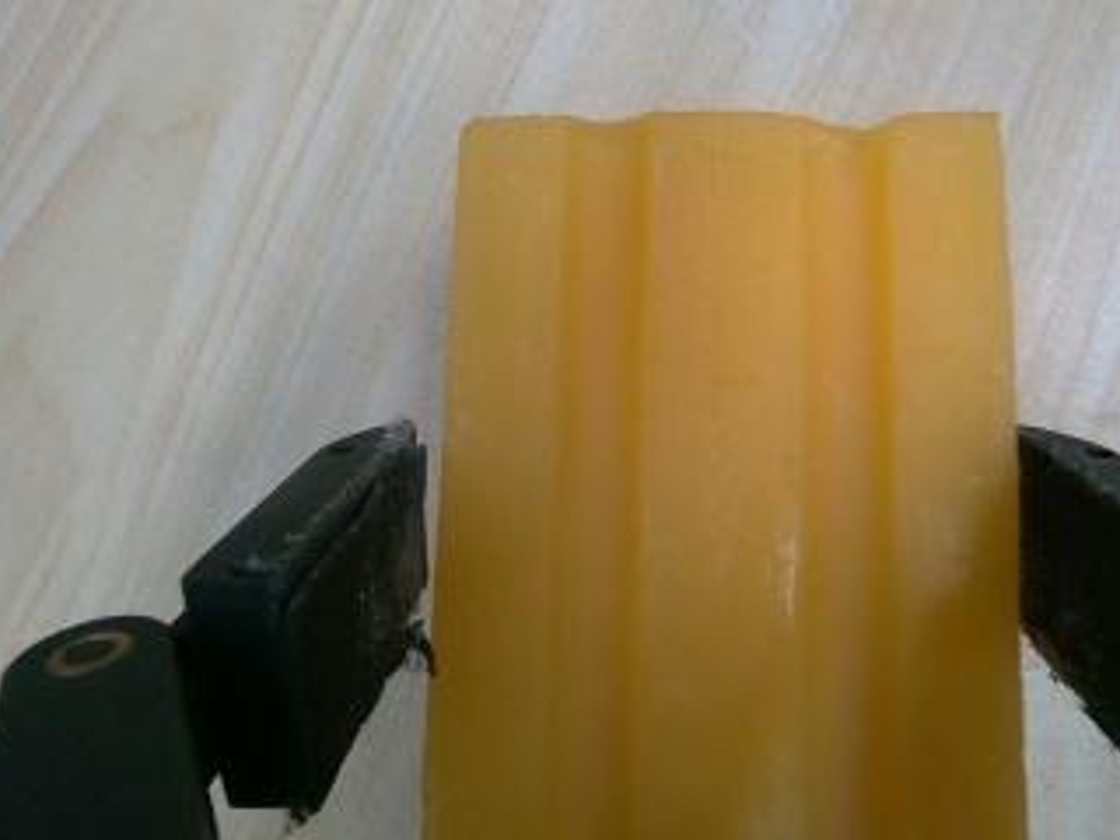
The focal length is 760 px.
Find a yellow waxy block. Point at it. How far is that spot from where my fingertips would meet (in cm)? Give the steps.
Where the fingertips would meet: pixel (705, 470), depth ≈ 11.4 cm
Yellow waxy block: pixel (726, 586), depth ≈ 7.7 cm
Ahead = object depth - fingertip depth = 7.7 - 11.4 = -3.7 cm
Right of the fingertips ≈ -0.1 cm
Down from the fingertips ≈ 0.9 cm
Total distance = √(ahead² + right² + down²) = √((-3.7)² + (-0.1)² + 0.9²) = 3.8 cm
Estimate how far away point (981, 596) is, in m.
0.078
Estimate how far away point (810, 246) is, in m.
0.095
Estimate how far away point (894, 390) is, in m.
0.093
